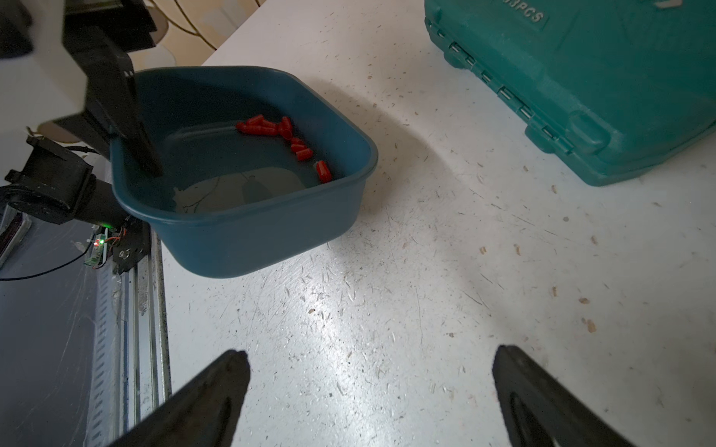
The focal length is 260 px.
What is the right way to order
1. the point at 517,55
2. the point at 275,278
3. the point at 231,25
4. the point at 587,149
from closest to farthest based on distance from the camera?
the point at 587,149 → the point at 517,55 → the point at 275,278 → the point at 231,25

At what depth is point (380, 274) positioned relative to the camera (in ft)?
0.767

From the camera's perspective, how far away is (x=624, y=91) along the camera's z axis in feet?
0.490

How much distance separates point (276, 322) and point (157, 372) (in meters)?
0.176

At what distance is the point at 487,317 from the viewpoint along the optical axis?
0.623ft

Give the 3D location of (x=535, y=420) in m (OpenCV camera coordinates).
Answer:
(0.053, 0.055, 0.076)

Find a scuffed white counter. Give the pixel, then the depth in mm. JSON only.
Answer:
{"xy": [430, 252], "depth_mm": 221}

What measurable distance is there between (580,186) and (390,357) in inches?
7.50

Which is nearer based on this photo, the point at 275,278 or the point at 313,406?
the point at 313,406

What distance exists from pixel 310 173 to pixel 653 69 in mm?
268

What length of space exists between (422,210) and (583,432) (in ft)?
0.613

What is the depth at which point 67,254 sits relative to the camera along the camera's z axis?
451mm

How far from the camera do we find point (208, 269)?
0.170m

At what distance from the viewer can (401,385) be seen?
0.659ft

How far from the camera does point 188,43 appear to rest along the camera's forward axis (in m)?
0.546

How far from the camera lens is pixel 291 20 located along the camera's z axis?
0.425 metres

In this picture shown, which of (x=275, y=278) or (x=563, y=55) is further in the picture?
(x=275, y=278)

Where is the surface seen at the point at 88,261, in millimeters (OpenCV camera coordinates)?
(-424, 55, 418)
